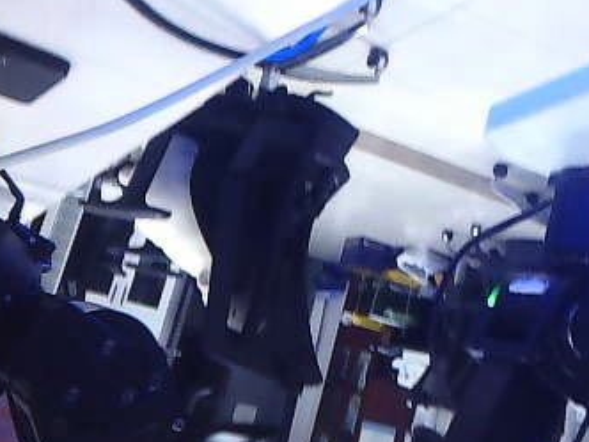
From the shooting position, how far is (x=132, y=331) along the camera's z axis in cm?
37.1

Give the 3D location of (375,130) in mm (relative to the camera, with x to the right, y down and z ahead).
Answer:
(341, -382, 3375)

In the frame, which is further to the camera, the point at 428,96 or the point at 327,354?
the point at 327,354

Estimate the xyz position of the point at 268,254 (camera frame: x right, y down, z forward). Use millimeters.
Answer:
(-66, 86, 2089)

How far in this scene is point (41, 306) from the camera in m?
0.36

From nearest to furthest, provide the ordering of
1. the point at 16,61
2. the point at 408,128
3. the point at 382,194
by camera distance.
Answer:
the point at 16,61 < the point at 408,128 < the point at 382,194

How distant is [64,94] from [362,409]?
5438mm

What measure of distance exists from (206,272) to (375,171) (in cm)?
178.3

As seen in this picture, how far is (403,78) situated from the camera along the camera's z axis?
2673 millimetres

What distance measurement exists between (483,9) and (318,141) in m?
0.55

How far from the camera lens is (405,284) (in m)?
5.77

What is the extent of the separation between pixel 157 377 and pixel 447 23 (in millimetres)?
1944

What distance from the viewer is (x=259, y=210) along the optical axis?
6.929 feet

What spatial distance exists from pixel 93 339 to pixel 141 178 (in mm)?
1688

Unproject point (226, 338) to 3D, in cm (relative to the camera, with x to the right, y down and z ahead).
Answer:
(-17.0, 29.1, 206.3)

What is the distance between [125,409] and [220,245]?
66.48 inches

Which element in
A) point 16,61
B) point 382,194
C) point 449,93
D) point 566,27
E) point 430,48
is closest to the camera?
point 16,61

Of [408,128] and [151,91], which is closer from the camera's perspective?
[151,91]

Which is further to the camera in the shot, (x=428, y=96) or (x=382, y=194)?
(x=382, y=194)

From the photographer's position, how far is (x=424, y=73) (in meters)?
2.57

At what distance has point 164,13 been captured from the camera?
45.7 cm

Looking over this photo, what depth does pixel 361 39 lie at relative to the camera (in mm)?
2425

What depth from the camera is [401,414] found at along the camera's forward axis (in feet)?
19.12
